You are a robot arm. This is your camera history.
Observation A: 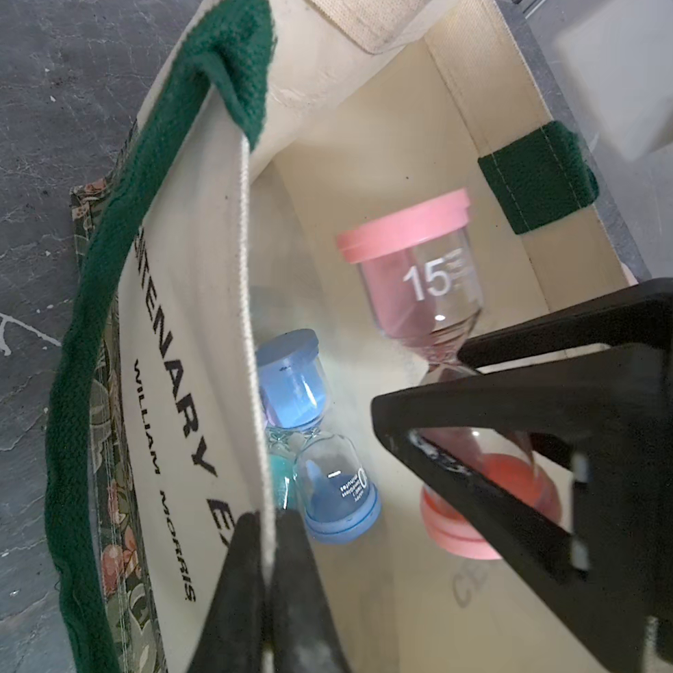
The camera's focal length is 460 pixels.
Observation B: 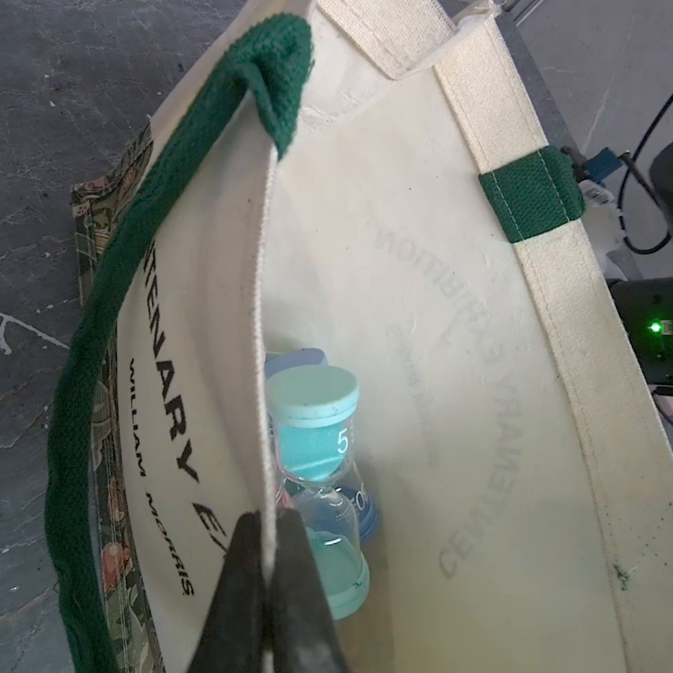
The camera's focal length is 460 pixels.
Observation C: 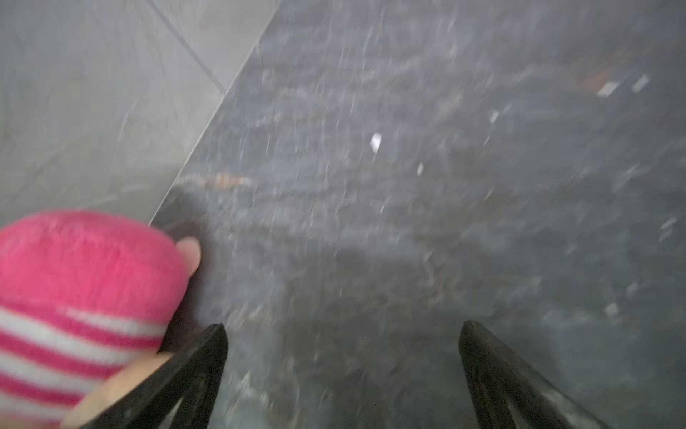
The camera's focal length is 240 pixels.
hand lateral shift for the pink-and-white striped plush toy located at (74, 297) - Left 124 mm
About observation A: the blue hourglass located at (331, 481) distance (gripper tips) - 174 mm
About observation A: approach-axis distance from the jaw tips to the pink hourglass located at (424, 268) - 70 mm
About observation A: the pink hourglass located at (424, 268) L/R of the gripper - Right
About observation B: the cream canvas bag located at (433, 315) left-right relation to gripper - Right
